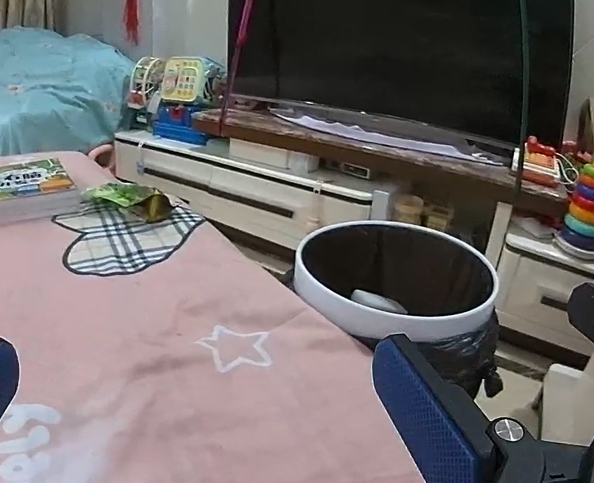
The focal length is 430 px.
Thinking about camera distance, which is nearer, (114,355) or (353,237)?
(114,355)

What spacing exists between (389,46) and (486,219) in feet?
2.017

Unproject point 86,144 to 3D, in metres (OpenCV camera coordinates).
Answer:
(-0.885, -0.416, 1.662)

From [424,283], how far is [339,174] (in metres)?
0.927

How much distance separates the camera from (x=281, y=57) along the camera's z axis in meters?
1.444

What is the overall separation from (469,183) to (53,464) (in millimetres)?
1120

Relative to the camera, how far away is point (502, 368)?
3.425 ft

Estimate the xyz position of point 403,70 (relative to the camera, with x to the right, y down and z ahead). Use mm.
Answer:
(352, -515, 1256)

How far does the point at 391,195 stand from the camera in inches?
49.07

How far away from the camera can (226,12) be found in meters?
1.678

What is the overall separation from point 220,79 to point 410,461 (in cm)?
165.7

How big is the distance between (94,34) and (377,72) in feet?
5.553

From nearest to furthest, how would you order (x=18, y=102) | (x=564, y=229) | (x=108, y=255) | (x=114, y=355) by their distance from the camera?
(x=114, y=355)
(x=108, y=255)
(x=564, y=229)
(x=18, y=102)

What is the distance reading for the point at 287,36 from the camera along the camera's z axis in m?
1.402

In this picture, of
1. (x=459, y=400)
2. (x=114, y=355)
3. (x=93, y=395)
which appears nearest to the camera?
(x=459, y=400)

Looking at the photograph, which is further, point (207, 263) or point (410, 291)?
point (410, 291)

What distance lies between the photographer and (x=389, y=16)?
1202mm

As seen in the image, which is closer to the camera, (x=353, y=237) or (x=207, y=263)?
(x=207, y=263)

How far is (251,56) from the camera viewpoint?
149.4 cm

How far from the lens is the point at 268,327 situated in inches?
13.07

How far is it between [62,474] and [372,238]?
39.5 cm

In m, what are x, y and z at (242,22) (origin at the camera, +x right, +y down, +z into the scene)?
(-0.153, -0.728, 1.316)

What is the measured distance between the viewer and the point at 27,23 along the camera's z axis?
6.613ft
